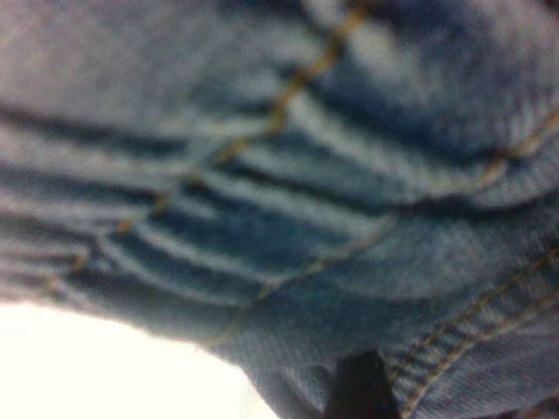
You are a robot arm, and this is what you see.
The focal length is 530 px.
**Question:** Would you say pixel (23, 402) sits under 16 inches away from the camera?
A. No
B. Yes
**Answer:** B. Yes

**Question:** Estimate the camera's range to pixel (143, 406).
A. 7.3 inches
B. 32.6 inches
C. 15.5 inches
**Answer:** A. 7.3 inches

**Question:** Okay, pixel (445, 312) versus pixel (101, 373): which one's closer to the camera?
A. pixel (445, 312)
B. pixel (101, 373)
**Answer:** A. pixel (445, 312)

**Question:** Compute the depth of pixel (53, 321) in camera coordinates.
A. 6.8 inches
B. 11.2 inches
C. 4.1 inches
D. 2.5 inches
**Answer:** A. 6.8 inches

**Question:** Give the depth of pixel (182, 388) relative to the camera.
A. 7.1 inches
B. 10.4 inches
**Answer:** A. 7.1 inches

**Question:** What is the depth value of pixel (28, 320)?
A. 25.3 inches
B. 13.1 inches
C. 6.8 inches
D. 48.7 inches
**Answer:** C. 6.8 inches

